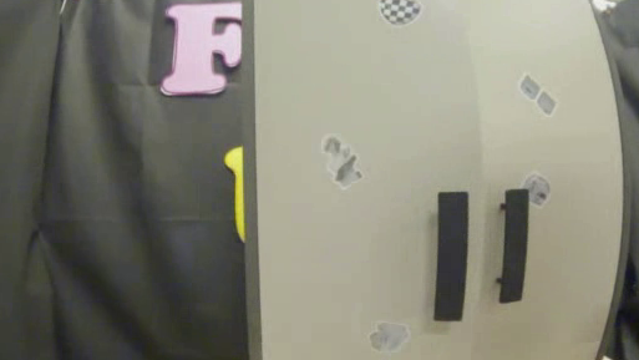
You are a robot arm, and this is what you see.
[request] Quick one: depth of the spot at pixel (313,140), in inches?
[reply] 18.0 inches
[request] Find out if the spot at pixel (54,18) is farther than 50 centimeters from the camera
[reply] Yes
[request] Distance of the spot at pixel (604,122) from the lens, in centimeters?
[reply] 47.5 centimeters
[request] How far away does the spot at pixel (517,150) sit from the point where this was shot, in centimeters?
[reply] 47.8 centimeters
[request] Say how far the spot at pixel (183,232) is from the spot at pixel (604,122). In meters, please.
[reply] 0.936 meters
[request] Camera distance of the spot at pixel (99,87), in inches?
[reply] 38.4 inches
